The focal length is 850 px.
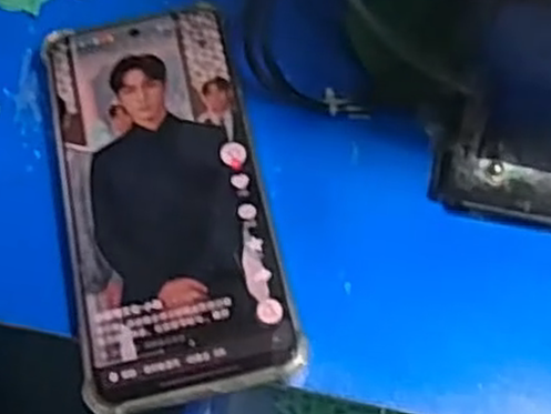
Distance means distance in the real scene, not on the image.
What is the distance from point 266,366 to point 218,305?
0.028 meters

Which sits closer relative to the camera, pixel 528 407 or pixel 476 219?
pixel 528 407

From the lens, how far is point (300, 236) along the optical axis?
31.9 centimetres

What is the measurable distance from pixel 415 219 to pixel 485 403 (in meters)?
0.074

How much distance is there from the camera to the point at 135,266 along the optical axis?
30.9cm

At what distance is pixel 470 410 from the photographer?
293mm

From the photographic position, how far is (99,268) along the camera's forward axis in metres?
0.309

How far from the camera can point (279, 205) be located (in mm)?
325

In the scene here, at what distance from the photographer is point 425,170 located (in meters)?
0.337

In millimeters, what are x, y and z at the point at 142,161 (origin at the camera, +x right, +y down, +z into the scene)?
(-52, -18, 329)

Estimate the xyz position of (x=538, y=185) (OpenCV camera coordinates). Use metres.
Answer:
(0.097, -0.008, 0.316)

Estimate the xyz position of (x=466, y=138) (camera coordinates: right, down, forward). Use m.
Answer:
(0.074, -0.027, 0.328)

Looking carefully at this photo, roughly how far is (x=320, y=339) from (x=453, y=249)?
0.063 metres

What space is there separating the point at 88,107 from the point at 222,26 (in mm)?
65

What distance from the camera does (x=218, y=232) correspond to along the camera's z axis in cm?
31.4

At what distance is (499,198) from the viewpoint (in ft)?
1.035

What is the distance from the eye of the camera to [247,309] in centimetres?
30.0

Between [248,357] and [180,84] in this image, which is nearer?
[248,357]

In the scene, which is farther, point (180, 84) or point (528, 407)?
point (180, 84)

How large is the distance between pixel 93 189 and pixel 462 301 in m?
0.145

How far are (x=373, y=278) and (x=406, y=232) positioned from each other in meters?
0.023
